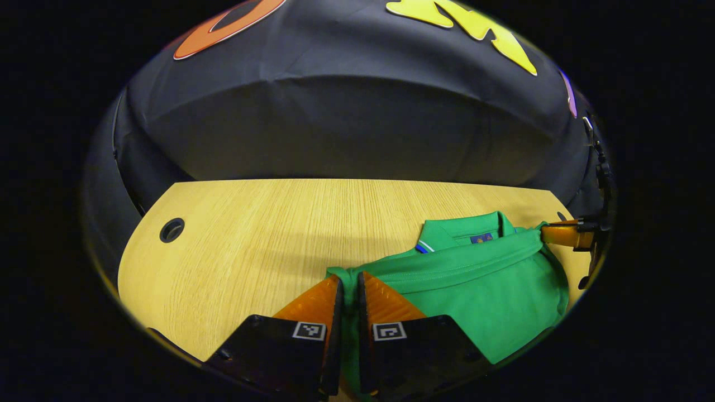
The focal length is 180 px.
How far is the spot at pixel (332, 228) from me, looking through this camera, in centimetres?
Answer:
about 19.3 cm
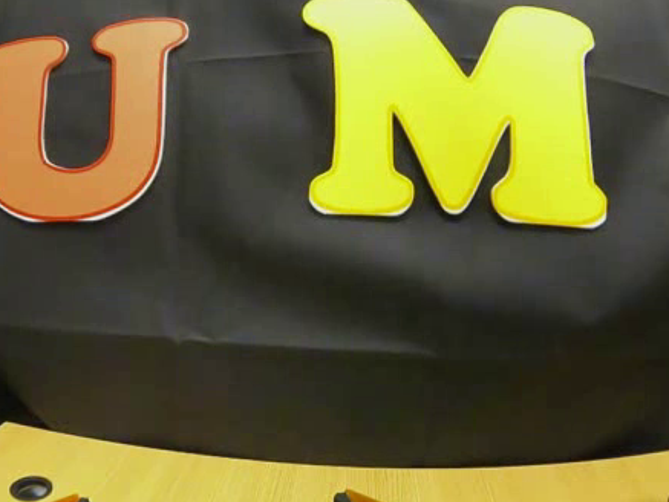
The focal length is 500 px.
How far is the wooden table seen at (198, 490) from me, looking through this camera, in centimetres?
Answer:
about 46.2 cm
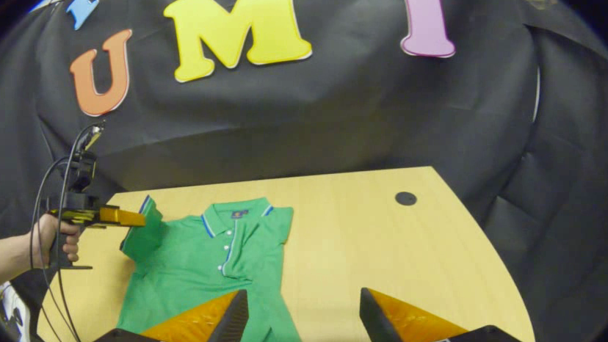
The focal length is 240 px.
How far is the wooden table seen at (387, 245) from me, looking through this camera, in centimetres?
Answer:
about 41.7 cm
